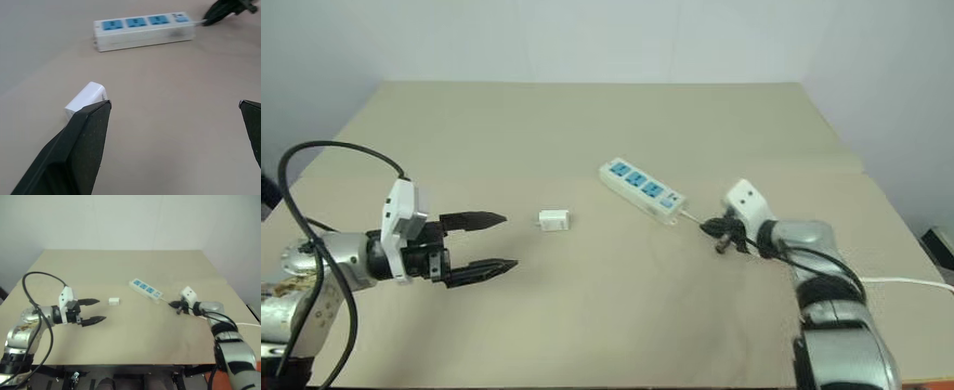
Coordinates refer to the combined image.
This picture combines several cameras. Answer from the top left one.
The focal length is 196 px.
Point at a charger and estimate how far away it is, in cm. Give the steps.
Position in the image: (87, 96)
Edges: (65, 109), (104, 87)
Size in the image = √((104 − 65)² + (109 − 87)²) = 45 px
True size ≈ 4.6 cm
Depth = focal length × true size ÷ size in the image = 196 × 4.6 ÷ 45 = 20.0 cm
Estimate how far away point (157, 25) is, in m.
0.337
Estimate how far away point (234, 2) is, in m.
0.367
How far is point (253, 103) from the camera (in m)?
0.091
